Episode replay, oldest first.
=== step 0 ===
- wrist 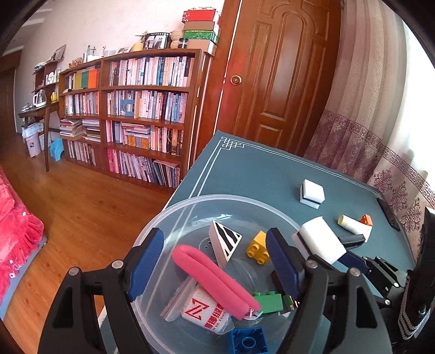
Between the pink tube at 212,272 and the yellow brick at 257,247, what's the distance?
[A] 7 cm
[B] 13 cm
[A] 7 cm
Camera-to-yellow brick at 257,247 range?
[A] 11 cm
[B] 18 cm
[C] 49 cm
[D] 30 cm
[B] 18 cm
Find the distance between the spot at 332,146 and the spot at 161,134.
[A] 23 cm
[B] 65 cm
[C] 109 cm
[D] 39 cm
[C] 109 cm
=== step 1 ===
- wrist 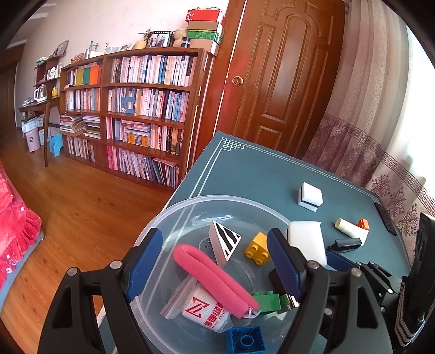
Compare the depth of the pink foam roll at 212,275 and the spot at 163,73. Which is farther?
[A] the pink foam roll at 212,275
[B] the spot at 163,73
[B] the spot at 163,73
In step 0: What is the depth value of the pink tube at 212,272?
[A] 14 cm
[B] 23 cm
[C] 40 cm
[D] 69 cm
[A] 14 cm
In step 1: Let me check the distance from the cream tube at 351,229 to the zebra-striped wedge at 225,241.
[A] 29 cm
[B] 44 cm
[A] 29 cm
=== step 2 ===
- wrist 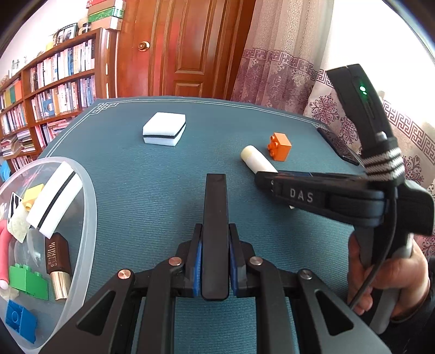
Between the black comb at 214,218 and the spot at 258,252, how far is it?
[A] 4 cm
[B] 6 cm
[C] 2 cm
[B] 6 cm
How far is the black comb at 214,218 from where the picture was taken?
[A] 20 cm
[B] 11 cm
[B] 11 cm
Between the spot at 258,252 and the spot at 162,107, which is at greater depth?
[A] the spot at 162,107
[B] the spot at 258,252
[A] the spot at 162,107
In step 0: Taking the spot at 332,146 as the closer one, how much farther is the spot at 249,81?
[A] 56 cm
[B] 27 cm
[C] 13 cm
[B] 27 cm
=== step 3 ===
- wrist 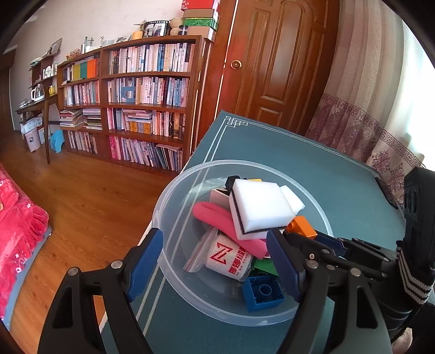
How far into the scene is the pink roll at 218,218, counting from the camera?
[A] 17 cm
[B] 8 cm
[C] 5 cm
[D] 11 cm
[A] 17 cm
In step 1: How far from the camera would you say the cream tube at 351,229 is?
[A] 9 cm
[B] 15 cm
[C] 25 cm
[C] 25 cm
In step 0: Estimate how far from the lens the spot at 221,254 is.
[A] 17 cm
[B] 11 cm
[A] 17 cm
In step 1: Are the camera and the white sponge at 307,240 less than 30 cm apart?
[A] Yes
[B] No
[A] Yes
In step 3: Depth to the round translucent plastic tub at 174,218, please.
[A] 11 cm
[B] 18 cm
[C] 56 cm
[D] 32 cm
[B] 18 cm
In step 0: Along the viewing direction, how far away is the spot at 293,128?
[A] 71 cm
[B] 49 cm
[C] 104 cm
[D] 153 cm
[C] 104 cm
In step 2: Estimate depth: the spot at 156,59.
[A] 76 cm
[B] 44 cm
[A] 76 cm
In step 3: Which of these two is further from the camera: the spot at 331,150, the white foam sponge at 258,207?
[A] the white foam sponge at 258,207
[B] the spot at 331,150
[B] the spot at 331,150
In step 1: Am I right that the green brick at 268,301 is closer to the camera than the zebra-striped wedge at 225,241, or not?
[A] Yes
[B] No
[A] Yes
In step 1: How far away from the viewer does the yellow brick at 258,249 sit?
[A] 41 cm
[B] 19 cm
[B] 19 cm
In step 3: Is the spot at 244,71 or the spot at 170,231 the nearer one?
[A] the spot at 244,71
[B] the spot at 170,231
[B] the spot at 170,231
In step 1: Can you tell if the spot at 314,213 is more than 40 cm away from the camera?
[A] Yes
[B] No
[B] No
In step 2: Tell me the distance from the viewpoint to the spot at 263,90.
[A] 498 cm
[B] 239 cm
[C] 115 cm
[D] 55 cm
[D] 55 cm
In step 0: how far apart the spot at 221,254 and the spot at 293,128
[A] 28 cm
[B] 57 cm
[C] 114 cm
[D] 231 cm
[C] 114 cm
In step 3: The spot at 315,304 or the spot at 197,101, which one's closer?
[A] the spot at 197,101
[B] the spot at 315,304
[B] the spot at 315,304
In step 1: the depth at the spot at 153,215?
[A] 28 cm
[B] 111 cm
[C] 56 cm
[B] 111 cm
